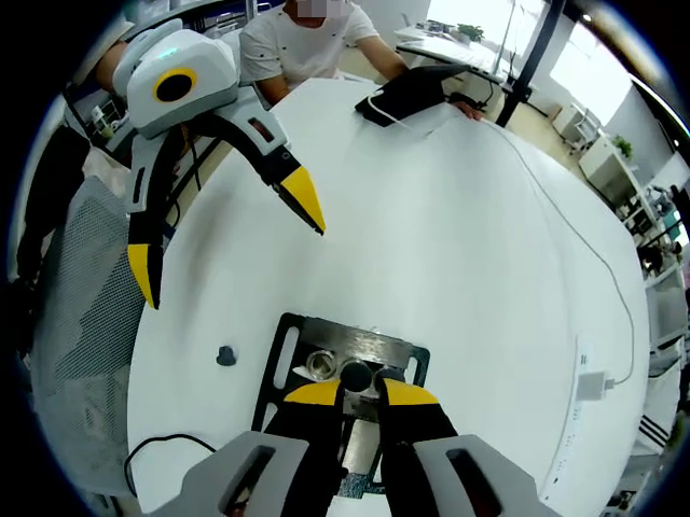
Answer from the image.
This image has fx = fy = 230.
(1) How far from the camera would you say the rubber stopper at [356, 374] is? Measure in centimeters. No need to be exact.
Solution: Around 11 cm
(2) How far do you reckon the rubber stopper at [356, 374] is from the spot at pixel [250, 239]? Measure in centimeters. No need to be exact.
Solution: Around 18 cm
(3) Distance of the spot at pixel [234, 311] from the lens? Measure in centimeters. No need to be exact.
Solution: Around 20 cm
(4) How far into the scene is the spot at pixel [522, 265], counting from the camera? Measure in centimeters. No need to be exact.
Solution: Around 24 cm
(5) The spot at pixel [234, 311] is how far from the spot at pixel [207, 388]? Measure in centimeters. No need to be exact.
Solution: Around 8 cm
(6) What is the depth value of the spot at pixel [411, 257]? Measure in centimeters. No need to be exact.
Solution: Around 23 cm
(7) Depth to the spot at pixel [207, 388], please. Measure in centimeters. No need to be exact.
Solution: Around 17 cm
